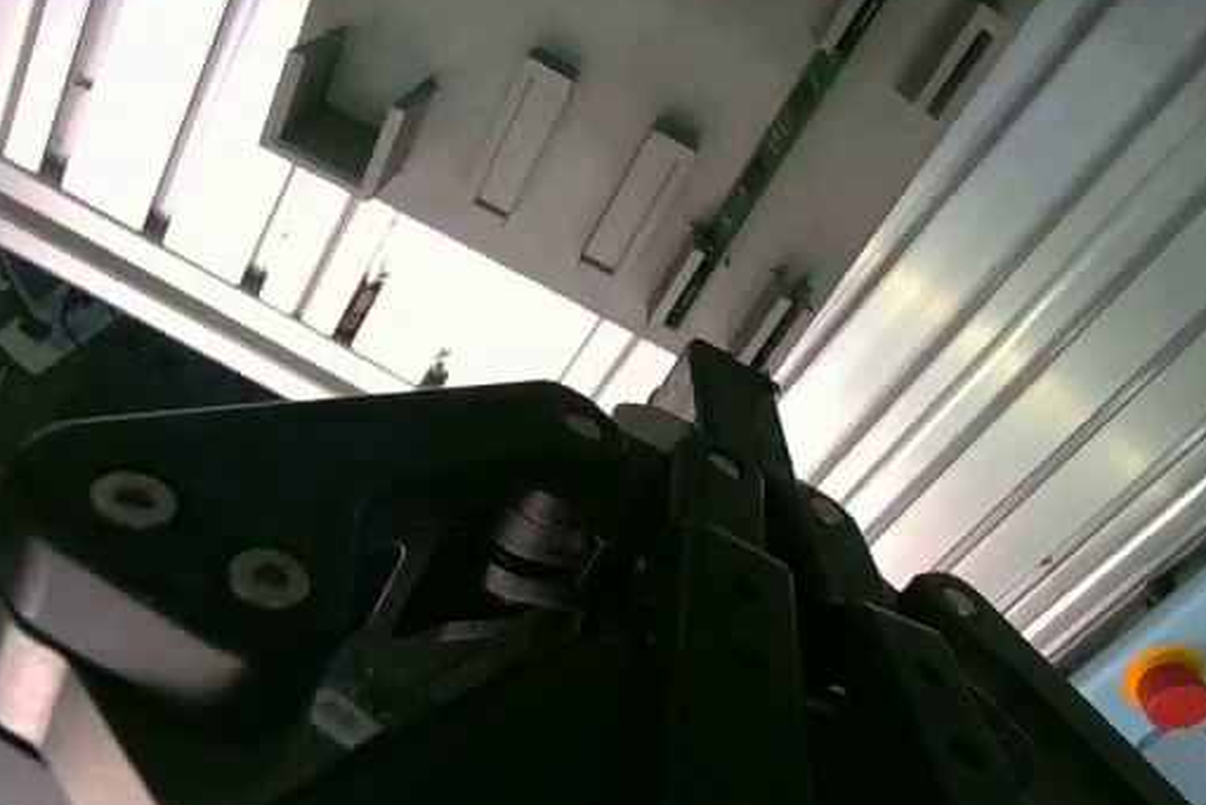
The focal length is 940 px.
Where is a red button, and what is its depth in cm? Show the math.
Position in the image: (1178, 697)
Opposite edges: (1159, 663), (1189, 725)
Size in the image = √((1189 − 1159)² + (725 − 663)²) = 69 px
True size ≈ 2.9 cm
Distance from the camera = focal length × true size / size in the image = 940 × 2.9 / 69 = 39.5 cm
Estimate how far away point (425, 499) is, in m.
0.097
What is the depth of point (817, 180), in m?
0.331
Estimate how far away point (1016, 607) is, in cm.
44.3
